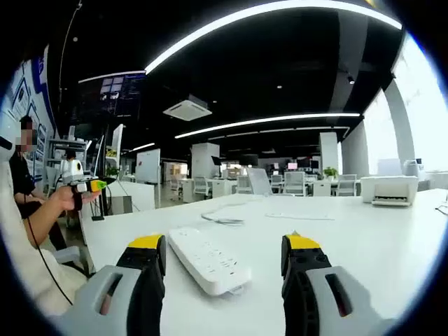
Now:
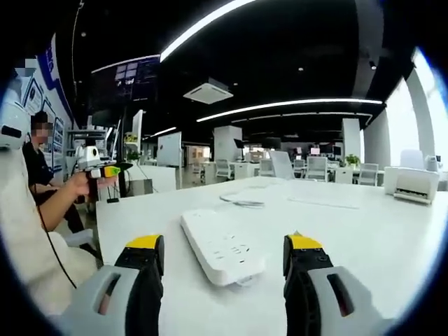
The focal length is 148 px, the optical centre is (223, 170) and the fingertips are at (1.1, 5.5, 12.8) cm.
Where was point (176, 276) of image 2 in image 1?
[171, 288]
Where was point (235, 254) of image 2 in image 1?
[225, 268]
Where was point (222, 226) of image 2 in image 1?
[208, 243]
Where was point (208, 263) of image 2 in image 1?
[202, 276]
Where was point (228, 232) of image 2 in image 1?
[215, 249]
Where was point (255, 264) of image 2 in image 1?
[243, 275]
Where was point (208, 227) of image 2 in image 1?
[196, 244]
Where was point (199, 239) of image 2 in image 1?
[189, 256]
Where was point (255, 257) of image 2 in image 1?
[243, 269]
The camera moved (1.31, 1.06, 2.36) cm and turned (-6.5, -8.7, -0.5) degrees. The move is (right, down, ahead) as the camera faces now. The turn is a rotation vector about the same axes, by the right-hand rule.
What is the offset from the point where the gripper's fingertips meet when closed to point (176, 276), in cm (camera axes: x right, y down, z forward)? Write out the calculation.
In image 1: (171, 288)
Lens distortion: too large to triangulate
Estimated depth ≈ 14.9 cm
Right of the camera ≈ -6.1 cm
Down from the camera ≈ 13.7 cm
From the fingertips = (right, down, depth) - fingertips = (-6.1, 13.7, 14.9) - (1.1, 5.5, 12.8) = (-7.2, 8.2, 2.1) cm
Between the fingers? no
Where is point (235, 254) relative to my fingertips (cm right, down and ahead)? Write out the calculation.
In image 1: (225, 268)
Lens distortion: too large to triangulate
Estimated depth ≈ 15.5 cm
Right of the camera ≈ 1.4 cm
Down from the camera ≈ 10.0 cm
From the fingertips = (right, down, depth) - fingertips = (1.4, 10.0, 15.5) - (1.1, 5.5, 12.8) = (0.3, 4.5, 2.7) cm
Between the fingers? no
